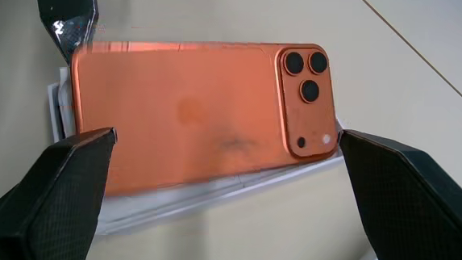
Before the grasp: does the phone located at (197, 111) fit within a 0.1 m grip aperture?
Yes.
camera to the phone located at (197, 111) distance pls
Roughly 150 mm.
